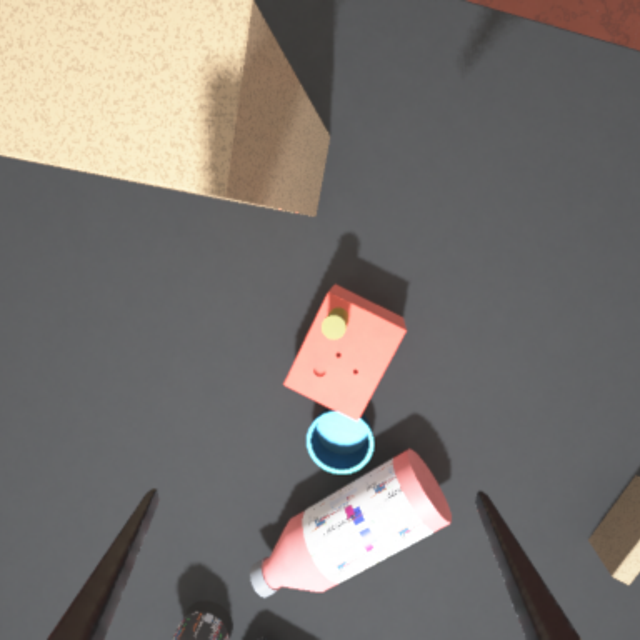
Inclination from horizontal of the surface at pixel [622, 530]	90°
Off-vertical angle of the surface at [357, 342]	90°
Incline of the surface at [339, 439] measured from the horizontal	0°
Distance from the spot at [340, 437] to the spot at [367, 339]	0.12 m
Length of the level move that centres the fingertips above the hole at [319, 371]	0.05 m
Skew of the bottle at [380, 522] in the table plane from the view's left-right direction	36°
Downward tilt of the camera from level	77°
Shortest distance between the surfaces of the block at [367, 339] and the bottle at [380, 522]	0.05 m
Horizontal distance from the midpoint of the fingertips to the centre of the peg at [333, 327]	0.02 m
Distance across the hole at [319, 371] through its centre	0.01 m
